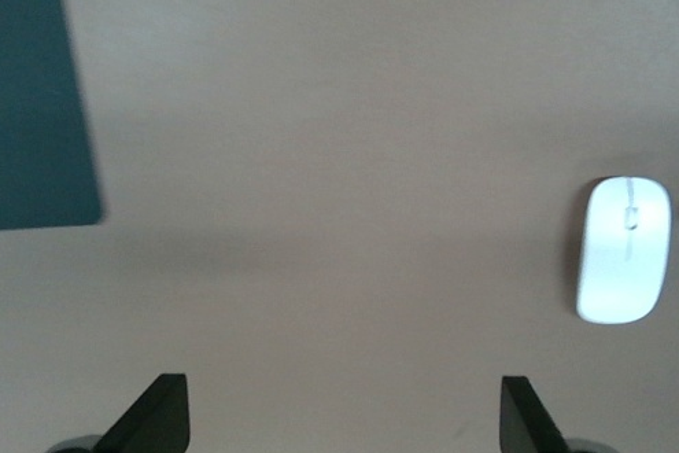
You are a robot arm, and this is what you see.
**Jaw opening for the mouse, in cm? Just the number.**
6.0

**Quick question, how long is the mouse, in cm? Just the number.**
11.0

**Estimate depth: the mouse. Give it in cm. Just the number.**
37.4

